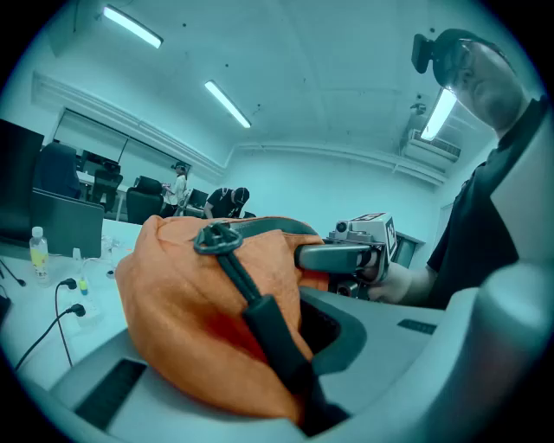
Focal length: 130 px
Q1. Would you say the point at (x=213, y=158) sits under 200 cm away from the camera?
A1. nope

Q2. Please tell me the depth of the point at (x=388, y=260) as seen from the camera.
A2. 15.5 cm

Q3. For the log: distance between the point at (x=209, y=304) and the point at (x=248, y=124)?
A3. 300.6 cm

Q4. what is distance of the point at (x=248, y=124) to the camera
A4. 224.4 cm

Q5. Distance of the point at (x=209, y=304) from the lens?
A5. 6.0 cm

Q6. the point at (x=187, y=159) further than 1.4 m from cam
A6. yep

